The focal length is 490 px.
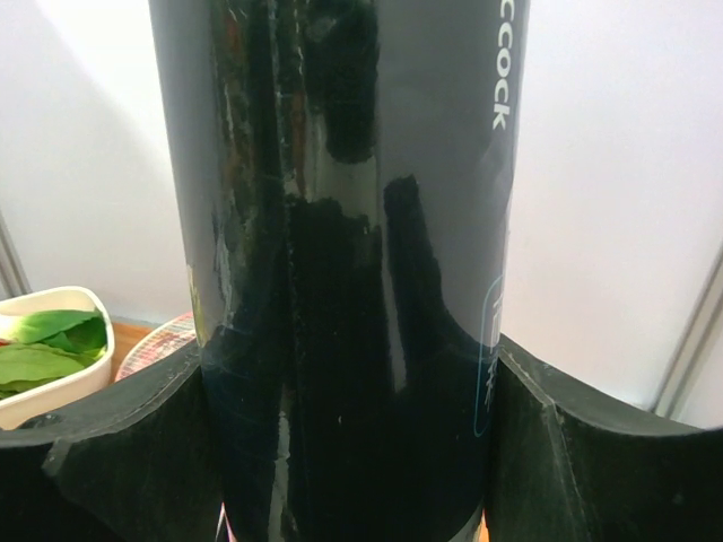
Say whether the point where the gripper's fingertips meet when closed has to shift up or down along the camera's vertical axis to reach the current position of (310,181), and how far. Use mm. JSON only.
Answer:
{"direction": "up", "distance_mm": 30}

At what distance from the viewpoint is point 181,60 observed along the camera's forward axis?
0.226ft

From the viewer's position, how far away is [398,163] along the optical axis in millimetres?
69

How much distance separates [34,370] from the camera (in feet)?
2.249

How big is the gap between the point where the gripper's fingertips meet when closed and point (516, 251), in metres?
0.596

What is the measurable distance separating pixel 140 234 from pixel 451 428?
0.853 m

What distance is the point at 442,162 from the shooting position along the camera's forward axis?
0.234 ft

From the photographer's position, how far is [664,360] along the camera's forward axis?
731 mm

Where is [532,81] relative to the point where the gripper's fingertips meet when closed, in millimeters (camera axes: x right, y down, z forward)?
(216, -246, 437)

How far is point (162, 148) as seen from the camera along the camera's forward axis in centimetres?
74.3

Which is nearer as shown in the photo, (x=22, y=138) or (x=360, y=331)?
(x=360, y=331)

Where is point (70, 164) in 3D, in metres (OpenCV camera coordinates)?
(-0.488, -0.179, 0.797)

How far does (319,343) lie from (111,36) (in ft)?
2.534

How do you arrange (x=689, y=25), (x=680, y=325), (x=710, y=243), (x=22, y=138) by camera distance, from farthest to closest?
(x=22, y=138)
(x=680, y=325)
(x=710, y=243)
(x=689, y=25)

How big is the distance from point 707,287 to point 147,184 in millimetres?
842

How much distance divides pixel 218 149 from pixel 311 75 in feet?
0.058

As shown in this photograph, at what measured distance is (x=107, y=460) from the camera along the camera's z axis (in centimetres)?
4.8

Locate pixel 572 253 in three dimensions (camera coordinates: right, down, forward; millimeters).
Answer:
(294, -25, 681)

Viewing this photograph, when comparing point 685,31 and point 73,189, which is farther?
point 73,189

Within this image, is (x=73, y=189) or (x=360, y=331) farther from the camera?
(x=73, y=189)

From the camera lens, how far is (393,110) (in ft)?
0.217

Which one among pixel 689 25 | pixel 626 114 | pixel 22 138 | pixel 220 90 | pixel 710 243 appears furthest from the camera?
pixel 22 138

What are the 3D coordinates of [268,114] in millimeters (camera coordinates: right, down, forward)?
(-13, -21, 65)

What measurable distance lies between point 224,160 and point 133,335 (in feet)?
2.994

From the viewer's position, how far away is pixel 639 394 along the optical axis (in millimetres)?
771

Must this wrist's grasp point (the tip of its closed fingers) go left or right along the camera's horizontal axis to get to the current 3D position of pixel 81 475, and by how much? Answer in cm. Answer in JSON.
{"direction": "left", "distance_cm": 2.0}
